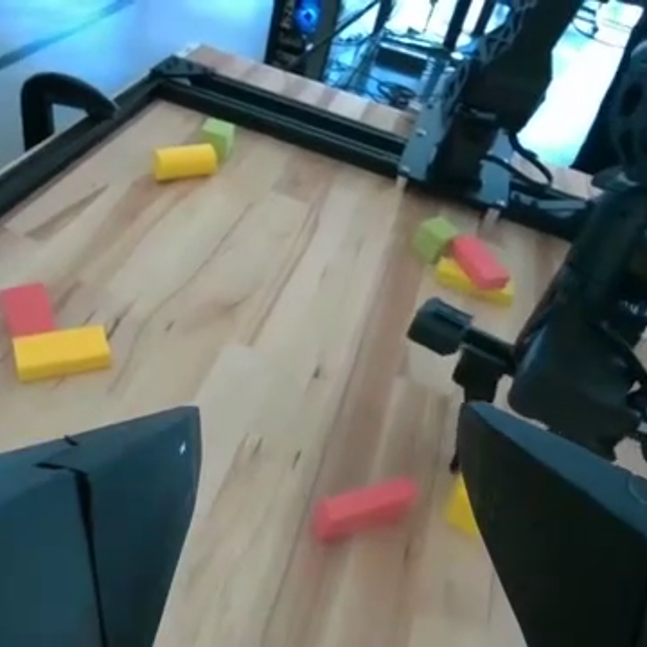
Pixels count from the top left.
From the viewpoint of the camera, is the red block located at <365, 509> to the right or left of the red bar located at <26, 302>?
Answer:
Right
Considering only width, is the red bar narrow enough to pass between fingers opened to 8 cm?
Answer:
Yep
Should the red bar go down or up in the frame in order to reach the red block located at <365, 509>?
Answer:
Down
